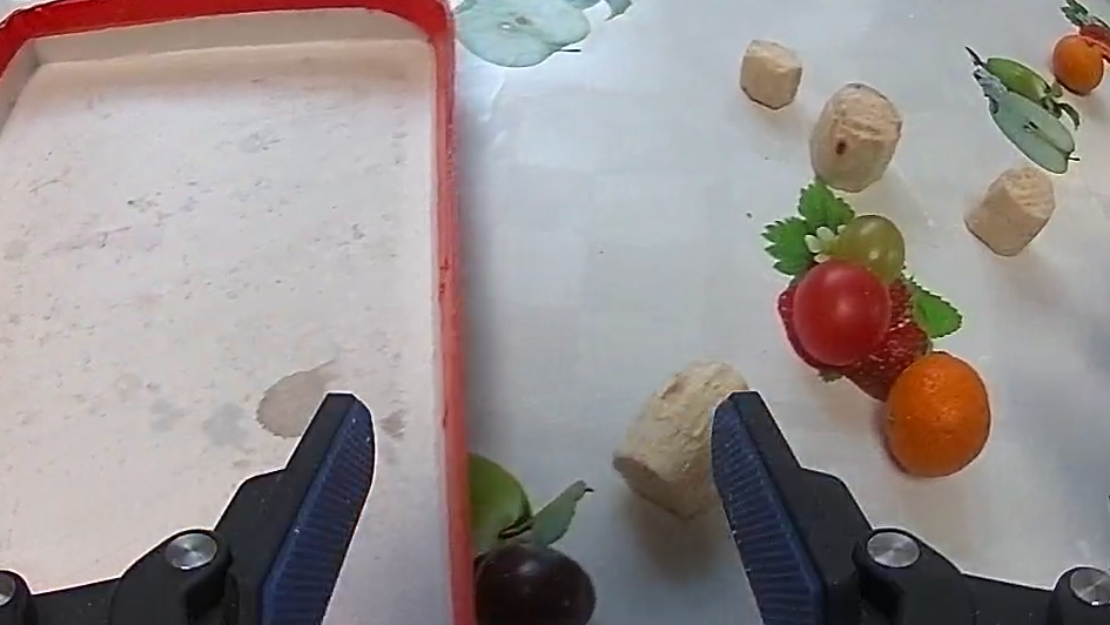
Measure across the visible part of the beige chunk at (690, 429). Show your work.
Real size ~ 4.0 cm
Endpoints: (651, 499), (728, 364)
Size in pixels = sqrt((728 - 651)**2 + (499 - 364)**2) = 155 px
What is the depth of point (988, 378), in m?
0.217
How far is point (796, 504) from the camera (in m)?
0.085
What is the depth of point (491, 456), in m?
0.191
